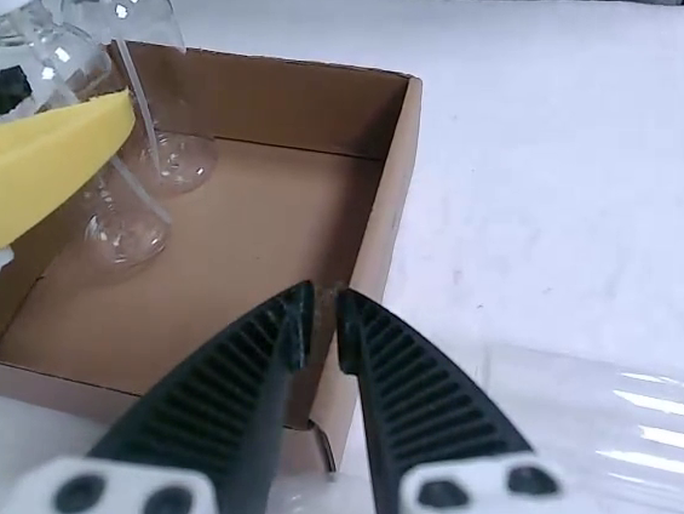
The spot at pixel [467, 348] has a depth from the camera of 23.5cm.
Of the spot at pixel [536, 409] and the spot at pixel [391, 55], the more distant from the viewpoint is the spot at pixel [391, 55].
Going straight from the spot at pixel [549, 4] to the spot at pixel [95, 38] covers 33.2cm.
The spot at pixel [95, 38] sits 21.6cm from the camera.
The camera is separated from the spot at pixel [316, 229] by 27.2cm.
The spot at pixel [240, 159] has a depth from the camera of 30.4cm.
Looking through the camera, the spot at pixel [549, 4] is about 40.4cm away.
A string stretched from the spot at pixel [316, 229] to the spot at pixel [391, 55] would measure 17.5cm.
